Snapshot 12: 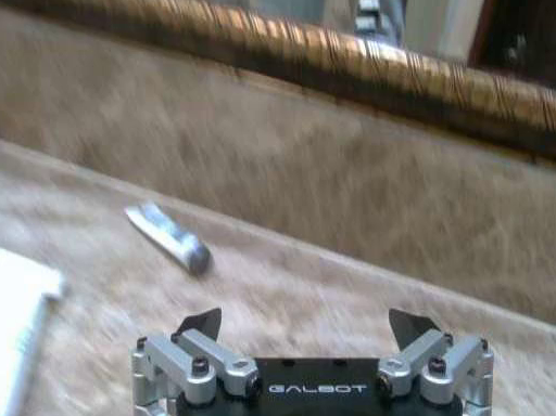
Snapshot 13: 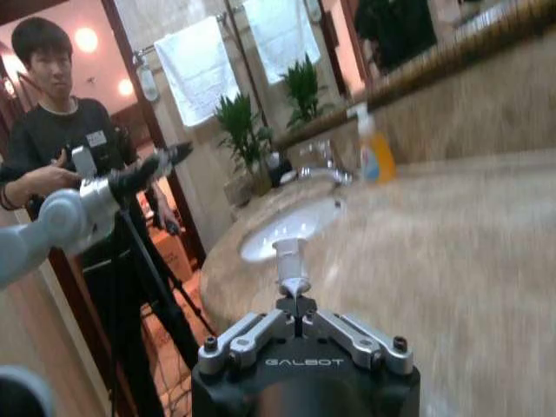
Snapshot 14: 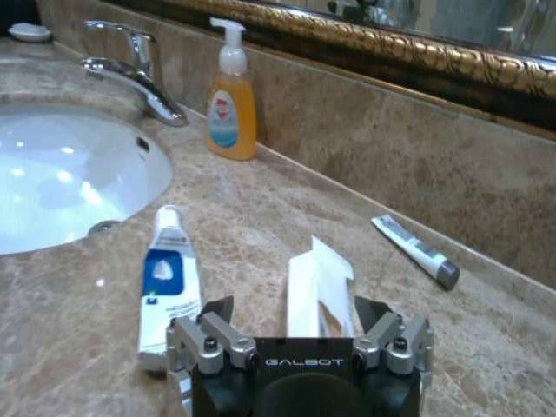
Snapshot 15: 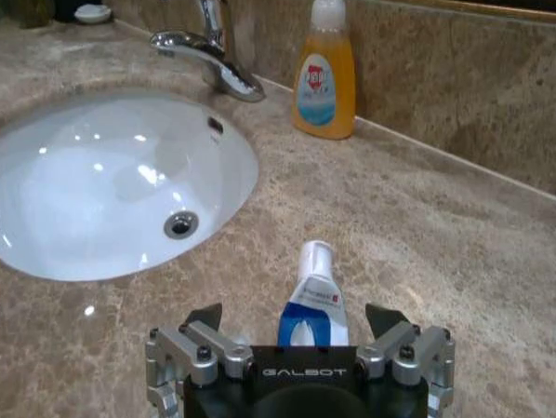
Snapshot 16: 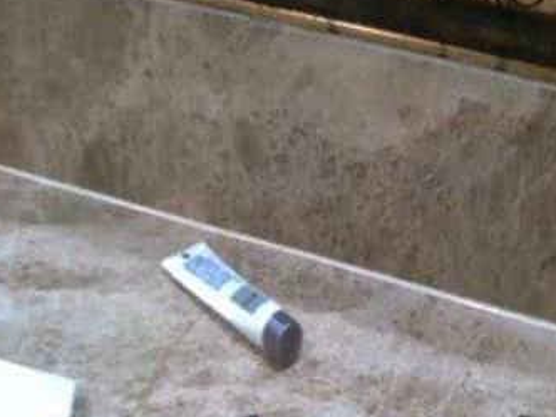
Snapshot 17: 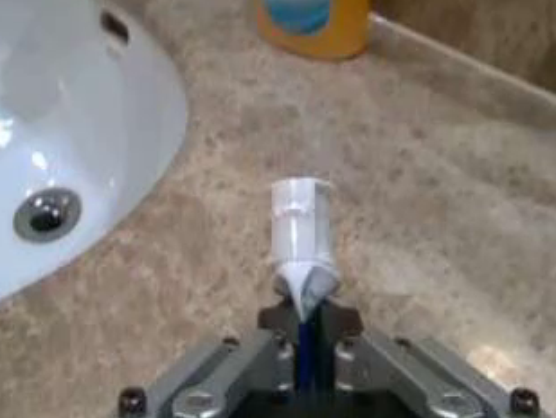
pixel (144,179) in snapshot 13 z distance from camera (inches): 25
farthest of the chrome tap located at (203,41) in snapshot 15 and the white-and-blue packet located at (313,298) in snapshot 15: chrome tap
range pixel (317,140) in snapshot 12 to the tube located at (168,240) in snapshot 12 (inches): 7
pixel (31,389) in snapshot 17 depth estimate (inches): 10
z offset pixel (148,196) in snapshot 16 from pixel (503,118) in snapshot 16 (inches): 4
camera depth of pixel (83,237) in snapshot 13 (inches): 24
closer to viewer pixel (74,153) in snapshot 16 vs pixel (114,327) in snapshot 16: pixel (114,327) in snapshot 16
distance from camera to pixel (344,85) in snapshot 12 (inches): 15
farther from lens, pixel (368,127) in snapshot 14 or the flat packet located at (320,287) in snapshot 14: pixel (368,127) in snapshot 14
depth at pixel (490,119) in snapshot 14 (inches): 13
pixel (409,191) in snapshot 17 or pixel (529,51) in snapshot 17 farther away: pixel (529,51) in snapshot 17
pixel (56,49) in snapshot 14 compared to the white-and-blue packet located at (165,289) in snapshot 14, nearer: white-and-blue packet located at (165,289) in snapshot 14
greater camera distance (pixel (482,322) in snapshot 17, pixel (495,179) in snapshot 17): pixel (495,179) in snapshot 17
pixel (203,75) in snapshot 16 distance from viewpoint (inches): 16
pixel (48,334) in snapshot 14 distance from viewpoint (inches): 8
